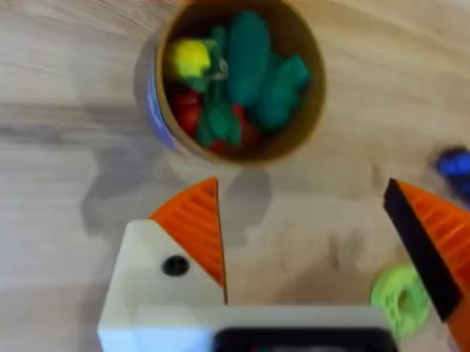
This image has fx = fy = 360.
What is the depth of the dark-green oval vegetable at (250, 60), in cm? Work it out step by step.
Real size: about 3.4 cm
Opposite edges: (227, 60), (271, 60)
Size in the image = 271 - 227 = 44 px
Distance from the camera = focal length * real size / size in the image = 360 * 3.4 / 44 = 27.8 cm
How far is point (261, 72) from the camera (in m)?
0.27
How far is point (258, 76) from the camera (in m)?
0.27
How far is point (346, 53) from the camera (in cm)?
42.2
